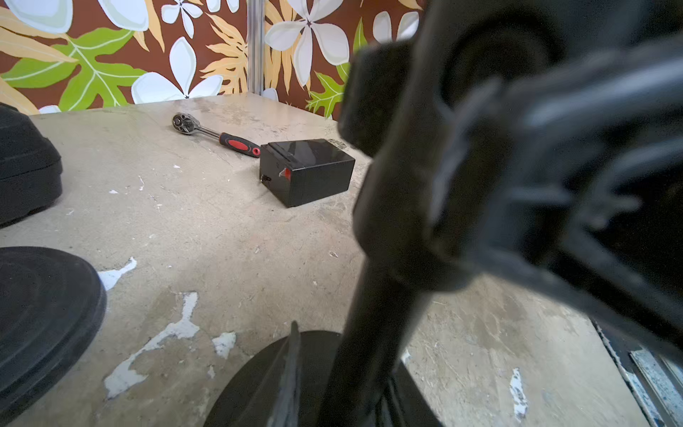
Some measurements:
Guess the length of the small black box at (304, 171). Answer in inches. 4.6in
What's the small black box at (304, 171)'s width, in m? 0.079m
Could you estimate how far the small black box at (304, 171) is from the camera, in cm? 26.0cm
